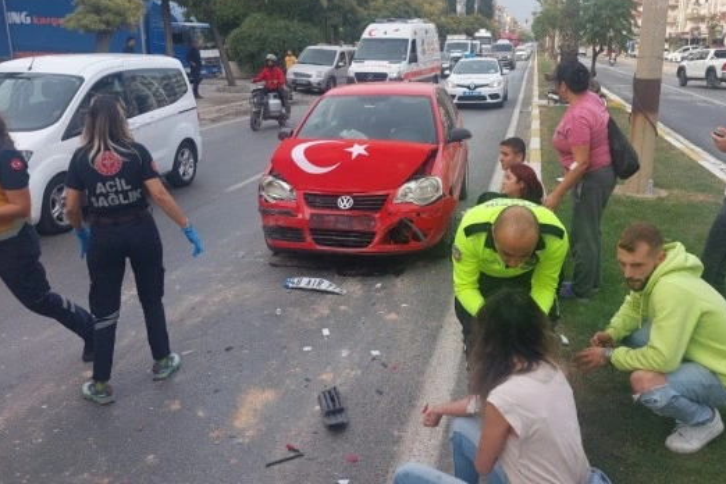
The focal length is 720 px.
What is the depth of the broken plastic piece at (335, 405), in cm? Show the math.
Edge pixels: (327, 387), (339, 430)
Actual size ≈ 24.0 cm
Size in the image = √((339 - 327)² + (430 - 387)²) = 45 px
Depth = focal length · actual size / size in the image = 720 · 24.0 / 45 = 384.0 cm
